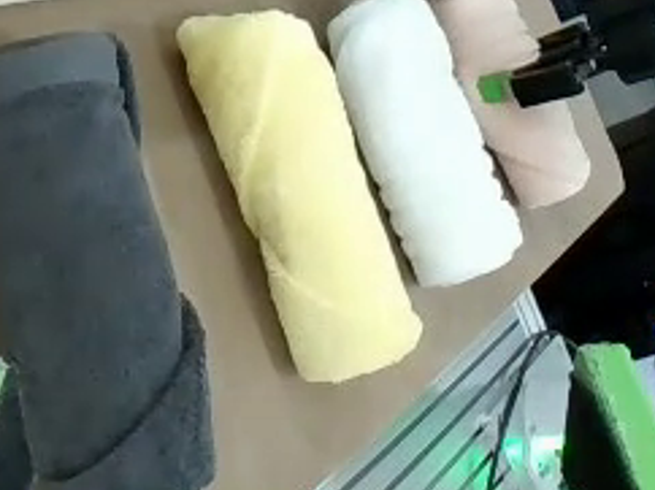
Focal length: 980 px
breadth of the pale yellow towel at column 263, row 79: 73mm
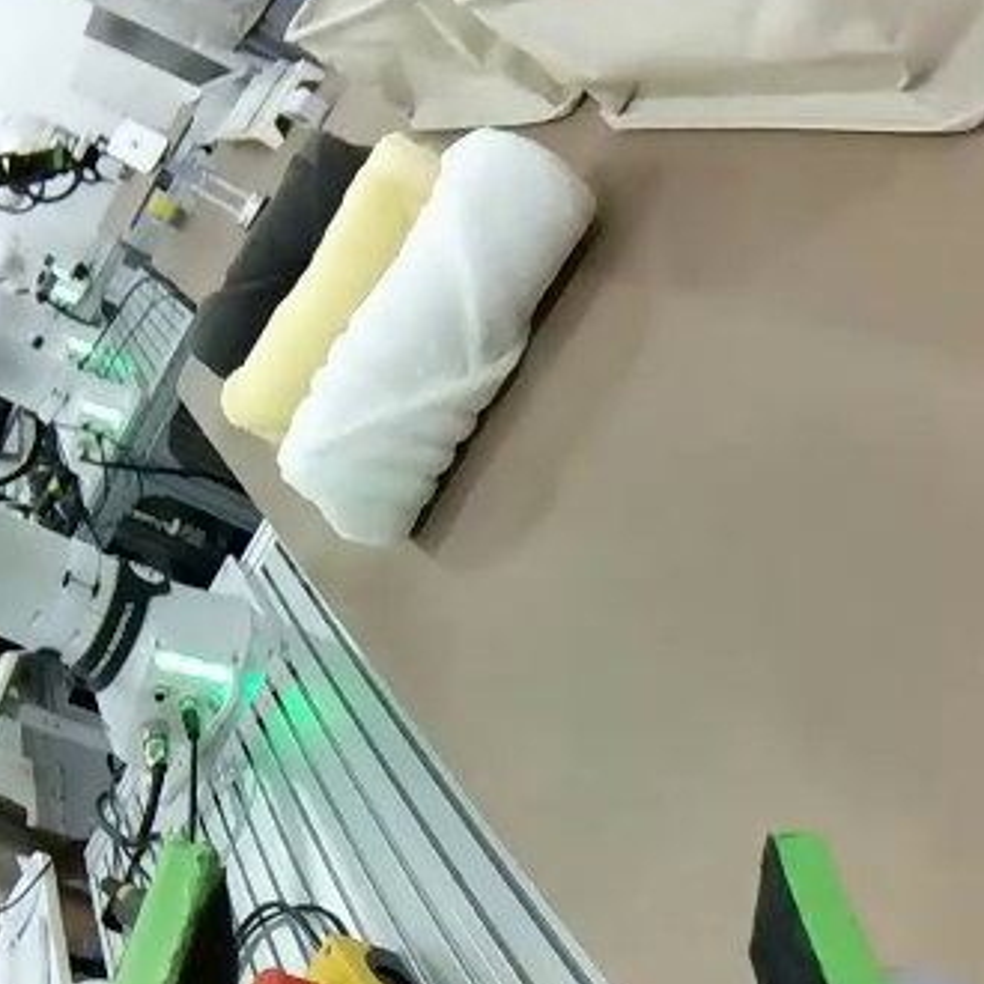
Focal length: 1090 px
breadth of the white towel at column 430, row 347: 77mm
